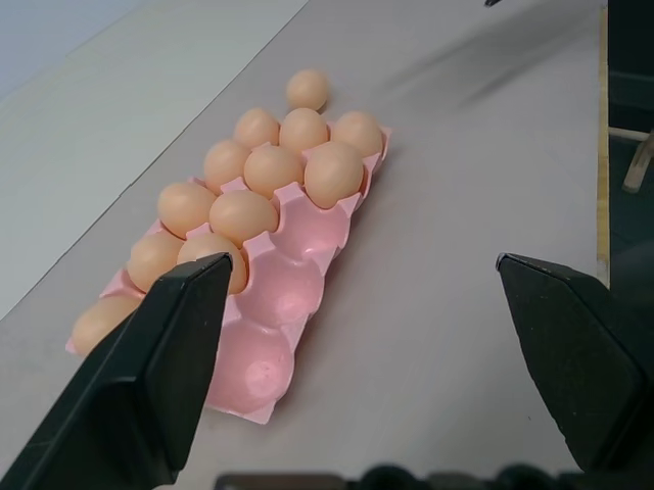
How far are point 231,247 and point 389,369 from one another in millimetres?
114

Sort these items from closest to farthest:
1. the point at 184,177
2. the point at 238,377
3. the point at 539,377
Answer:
the point at 539,377 → the point at 238,377 → the point at 184,177

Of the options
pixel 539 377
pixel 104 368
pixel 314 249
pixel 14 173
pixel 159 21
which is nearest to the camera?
pixel 104 368

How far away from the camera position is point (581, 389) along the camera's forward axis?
0.072m

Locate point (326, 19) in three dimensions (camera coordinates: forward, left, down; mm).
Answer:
(530, 0, -300)

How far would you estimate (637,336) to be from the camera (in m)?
0.064

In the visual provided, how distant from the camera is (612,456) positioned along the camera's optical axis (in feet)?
0.212

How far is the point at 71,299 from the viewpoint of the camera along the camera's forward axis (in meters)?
0.295

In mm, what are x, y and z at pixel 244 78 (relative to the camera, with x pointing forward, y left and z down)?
(466, 95, -196)

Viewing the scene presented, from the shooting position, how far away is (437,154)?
0.314 meters

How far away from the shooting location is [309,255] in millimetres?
256

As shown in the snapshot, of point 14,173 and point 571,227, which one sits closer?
point 571,227

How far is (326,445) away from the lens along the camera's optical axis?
7.71 inches

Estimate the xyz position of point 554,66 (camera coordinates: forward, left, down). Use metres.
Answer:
(0.360, -0.206, -0.163)

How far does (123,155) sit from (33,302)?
0.573ft

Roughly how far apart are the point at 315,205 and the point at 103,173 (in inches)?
9.89

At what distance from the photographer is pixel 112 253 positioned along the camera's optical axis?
0.316 meters

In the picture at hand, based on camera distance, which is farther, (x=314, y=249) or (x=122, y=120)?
(x=122, y=120)

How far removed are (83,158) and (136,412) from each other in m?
0.444

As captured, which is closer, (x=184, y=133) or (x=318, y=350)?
(x=318, y=350)

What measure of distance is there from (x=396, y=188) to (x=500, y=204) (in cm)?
7.3

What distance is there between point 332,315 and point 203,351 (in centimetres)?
16.4

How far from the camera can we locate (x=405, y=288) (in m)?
0.243
